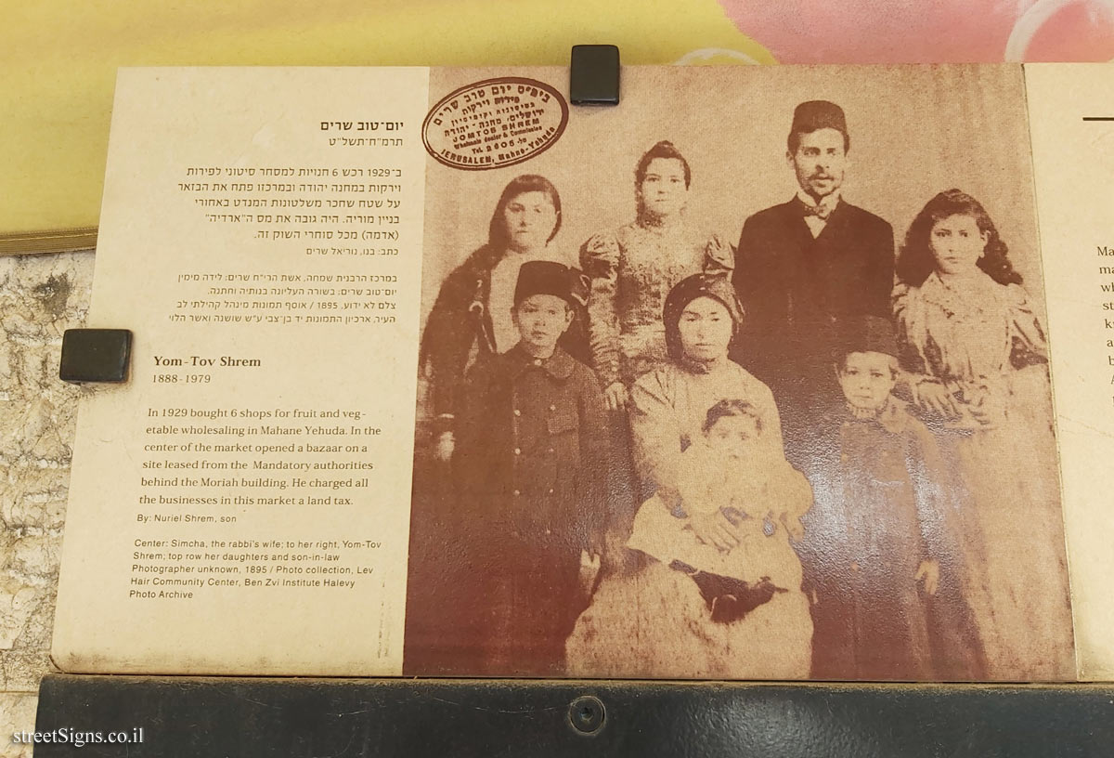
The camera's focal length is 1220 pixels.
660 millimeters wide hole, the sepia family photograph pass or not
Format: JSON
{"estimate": true}
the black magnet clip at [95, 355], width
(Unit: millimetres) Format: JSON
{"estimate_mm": 33}
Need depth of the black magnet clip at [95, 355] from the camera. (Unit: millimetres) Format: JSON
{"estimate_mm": 568}
